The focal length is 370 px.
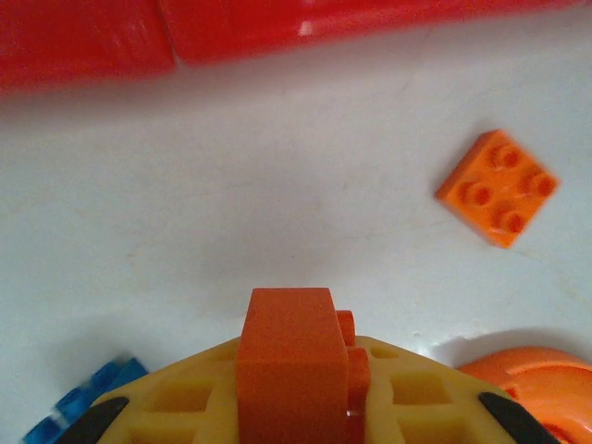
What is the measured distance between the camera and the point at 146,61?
98 mm

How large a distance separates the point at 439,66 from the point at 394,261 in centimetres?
7.4

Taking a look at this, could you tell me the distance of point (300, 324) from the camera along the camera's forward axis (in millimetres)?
73

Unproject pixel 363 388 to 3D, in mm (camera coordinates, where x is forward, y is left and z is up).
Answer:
(67, -12, -31)

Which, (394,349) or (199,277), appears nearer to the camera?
(394,349)

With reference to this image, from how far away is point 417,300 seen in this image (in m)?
0.141

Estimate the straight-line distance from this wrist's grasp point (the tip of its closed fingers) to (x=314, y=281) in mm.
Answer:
46

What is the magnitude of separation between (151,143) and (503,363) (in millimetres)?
154

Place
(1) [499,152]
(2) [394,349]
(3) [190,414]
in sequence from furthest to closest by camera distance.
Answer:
1. (1) [499,152]
2. (2) [394,349]
3. (3) [190,414]

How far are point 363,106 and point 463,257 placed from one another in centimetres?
6.9

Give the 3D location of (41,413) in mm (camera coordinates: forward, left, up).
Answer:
(136, 96, -73)

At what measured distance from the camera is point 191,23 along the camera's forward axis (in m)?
0.090

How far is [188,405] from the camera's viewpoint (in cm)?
7.1

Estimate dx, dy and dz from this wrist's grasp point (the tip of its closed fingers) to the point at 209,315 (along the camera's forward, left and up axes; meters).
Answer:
(0.043, 0.034, -0.001)

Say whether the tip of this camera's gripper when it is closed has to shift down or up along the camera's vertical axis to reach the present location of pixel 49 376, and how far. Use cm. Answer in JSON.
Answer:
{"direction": "down", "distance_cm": 2.3}

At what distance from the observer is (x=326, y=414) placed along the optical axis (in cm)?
6.3

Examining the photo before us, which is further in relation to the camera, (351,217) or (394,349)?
(351,217)

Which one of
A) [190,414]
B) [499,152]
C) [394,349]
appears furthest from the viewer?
[499,152]

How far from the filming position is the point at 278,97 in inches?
5.09

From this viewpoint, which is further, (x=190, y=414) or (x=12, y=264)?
(x=12, y=264)

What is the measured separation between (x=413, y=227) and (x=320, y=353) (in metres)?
0.088

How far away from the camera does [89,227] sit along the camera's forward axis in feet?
0.426

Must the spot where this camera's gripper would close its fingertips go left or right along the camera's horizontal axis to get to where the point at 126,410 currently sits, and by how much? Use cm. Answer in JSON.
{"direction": "left", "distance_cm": 3.0}

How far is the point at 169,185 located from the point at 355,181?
0.067m

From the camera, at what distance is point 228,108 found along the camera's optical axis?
0.422 feet

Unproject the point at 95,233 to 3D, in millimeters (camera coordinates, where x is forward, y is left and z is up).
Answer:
(130, 72, -4)

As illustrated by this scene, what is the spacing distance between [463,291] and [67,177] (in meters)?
0.153
